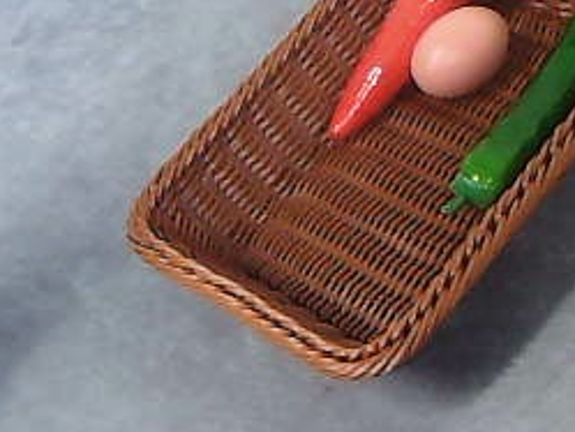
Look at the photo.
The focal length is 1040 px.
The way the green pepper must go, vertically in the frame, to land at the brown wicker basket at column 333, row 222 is down.
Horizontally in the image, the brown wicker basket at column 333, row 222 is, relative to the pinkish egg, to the left.
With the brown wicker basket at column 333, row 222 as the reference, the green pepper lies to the right in the picture.
